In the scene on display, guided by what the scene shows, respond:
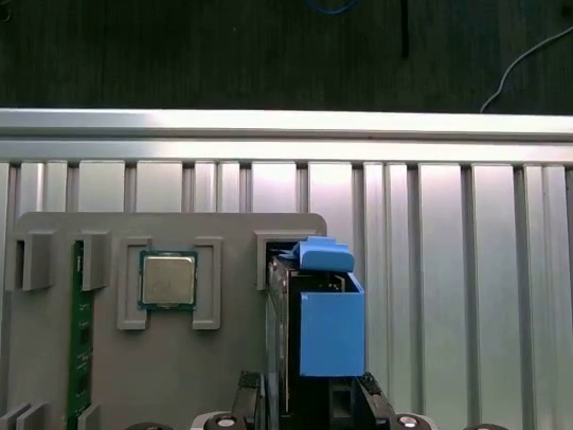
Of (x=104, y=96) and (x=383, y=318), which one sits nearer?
(x=383, y=318)

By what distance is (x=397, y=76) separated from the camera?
1.15m

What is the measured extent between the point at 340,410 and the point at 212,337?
15.6 cm

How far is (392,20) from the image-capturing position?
116.2 cm

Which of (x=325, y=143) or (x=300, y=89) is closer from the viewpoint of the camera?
(x=325, y=143)

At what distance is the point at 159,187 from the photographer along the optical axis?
28.7 cm

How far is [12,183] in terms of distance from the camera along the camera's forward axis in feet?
0.93

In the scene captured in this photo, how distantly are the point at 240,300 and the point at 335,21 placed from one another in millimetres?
1064

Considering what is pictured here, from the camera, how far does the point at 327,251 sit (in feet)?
0.42

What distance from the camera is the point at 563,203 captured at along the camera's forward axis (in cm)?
30.6

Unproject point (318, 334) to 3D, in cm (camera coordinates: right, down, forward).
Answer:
(1.0, 3.7, 13.1)

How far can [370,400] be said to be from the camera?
12.1 centimetres

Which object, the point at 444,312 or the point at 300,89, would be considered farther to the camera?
the point at 300,89

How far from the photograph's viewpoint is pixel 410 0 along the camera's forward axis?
3.856ft

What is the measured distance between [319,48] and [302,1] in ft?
0.46

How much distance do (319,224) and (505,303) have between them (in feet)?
0.48

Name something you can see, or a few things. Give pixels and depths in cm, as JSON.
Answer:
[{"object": "processor chip", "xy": [167, 279], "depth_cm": 26.4}, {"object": "memory stick", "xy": [77, 341], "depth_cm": 25.1}]

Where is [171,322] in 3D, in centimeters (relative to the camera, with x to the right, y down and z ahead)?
(-7.6, 7.0, 27.5)
